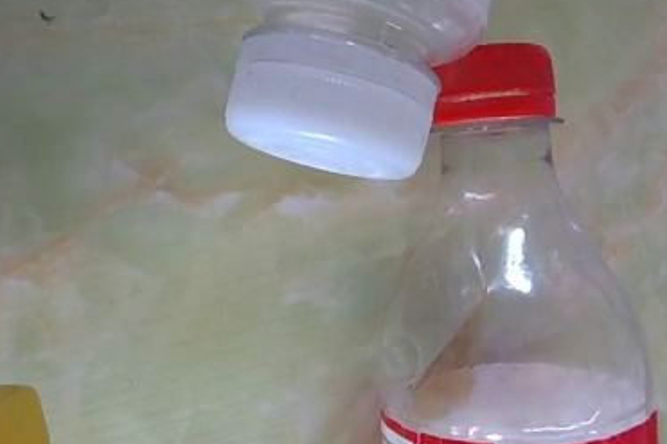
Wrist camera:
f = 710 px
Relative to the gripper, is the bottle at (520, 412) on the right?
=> yes
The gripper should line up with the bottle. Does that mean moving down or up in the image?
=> down
